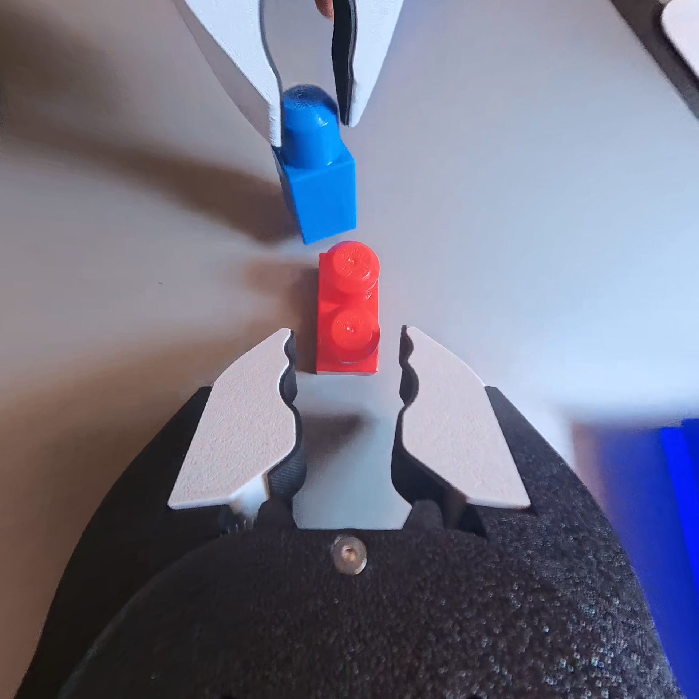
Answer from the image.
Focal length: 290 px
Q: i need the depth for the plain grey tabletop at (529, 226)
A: 19.3 centimetres
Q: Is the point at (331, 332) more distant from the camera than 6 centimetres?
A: Yep
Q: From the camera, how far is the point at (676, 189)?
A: 21.0 centimetres
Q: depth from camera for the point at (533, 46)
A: 22.3 centimetres
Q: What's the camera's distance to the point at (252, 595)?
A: 4.5 centimetres
